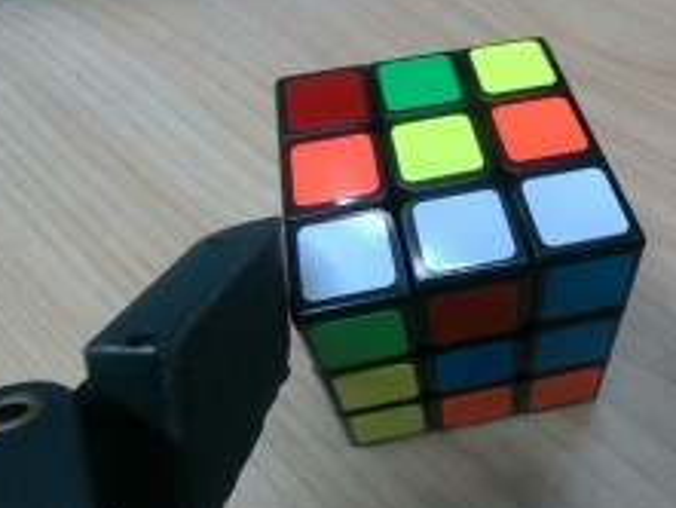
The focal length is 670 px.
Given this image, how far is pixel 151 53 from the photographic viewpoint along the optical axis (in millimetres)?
241

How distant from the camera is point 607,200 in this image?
3.39 inches

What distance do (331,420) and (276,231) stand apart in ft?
0.231

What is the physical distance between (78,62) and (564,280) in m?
0.209

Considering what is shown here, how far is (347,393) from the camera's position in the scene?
10.4 cm

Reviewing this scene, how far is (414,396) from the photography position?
113mm

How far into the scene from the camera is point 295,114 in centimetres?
11.0

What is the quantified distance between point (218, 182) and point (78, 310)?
0.050m

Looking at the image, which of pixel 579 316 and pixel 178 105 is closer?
pixel 579 316

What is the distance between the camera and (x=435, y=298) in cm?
8.7

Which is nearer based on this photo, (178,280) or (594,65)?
(178,280)

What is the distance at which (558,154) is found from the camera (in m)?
0.092

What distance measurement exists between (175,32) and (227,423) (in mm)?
200

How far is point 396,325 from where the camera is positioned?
0.091m

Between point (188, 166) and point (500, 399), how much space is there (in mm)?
118

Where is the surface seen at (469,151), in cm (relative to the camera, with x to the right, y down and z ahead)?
(1.9, -1.5, 9.6)

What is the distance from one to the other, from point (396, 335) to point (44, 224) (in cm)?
13.9

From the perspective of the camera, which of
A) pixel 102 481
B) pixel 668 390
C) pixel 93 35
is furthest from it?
pixel 93 35

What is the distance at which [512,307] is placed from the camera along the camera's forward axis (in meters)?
0.090

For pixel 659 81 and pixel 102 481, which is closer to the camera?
pixel 102 481

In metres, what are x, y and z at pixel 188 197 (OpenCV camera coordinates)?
(-0.041, -0.016, 0.197)

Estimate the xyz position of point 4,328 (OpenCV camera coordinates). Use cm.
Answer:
(-8.0, 1.8, 18.0)

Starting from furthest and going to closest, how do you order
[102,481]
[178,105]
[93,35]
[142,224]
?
[93,35] → [178,105] → [142,224] → [102,481]
